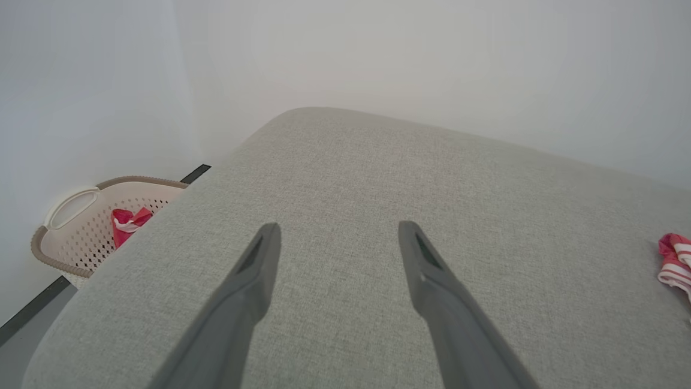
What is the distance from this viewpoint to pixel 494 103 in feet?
1.486

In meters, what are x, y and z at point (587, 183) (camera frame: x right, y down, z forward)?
(0.274, -0.012, 0.326)

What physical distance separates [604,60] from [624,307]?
35.3cm

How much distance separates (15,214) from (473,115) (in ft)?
2.394

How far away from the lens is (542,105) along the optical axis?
436 millimetres

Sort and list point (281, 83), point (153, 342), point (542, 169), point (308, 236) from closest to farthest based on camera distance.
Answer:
point (153, 342) → point (308, 236) → point (542, 169) → point (281, 83)

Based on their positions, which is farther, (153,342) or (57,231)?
(57,231)

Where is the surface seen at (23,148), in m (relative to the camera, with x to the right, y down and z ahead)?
(-0.475, -0.066, 0.391)

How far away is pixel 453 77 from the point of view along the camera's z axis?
449 millimetres

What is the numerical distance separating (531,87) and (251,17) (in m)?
0.479

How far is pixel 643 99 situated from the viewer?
1.296ft

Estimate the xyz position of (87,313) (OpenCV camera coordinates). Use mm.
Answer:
(-172, 80, 186)

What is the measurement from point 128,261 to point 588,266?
0.369m

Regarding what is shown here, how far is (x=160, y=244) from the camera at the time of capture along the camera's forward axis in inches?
9.15

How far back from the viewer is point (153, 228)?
0.804 feet

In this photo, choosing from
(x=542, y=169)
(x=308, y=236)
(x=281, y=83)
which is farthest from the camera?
(x=281, y=83)

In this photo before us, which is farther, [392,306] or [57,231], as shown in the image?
[57,231]

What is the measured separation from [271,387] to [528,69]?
49.3cm

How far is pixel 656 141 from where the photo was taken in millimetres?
419

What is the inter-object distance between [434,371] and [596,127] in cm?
46.4

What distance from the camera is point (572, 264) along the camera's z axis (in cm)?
23.9

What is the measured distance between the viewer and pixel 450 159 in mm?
346

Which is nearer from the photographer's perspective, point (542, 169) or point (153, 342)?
point (153, 342)
